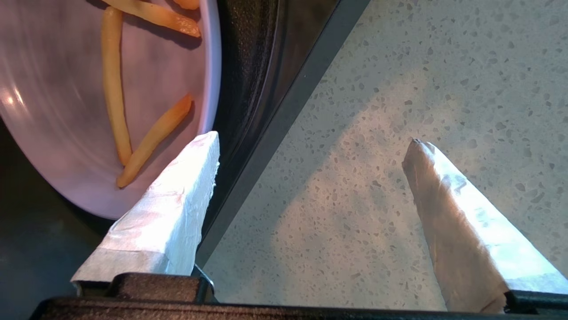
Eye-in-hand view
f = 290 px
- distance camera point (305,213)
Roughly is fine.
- Roughly 21 centimeters from the viewpoint.
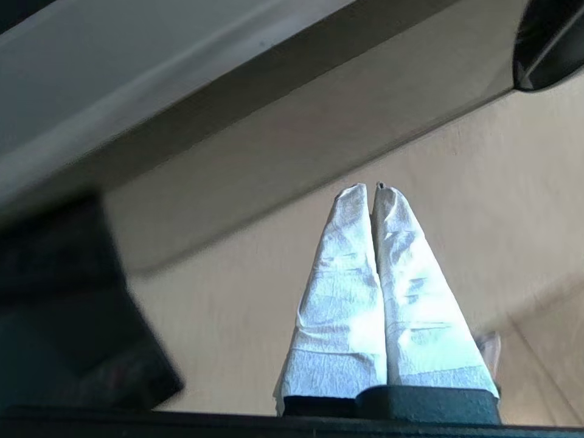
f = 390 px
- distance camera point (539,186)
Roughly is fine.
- Roughly 32 centimeters from the viewpoint.
